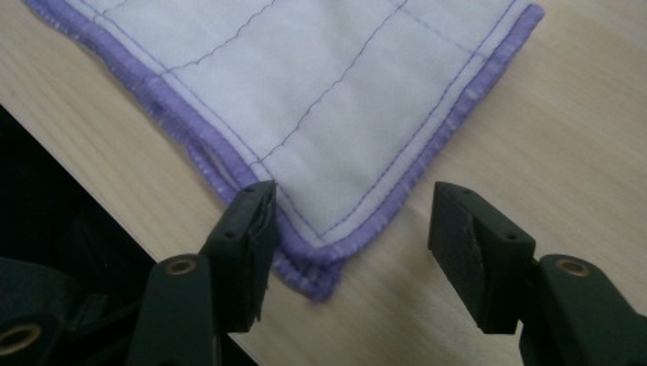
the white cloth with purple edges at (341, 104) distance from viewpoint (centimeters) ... 13.0
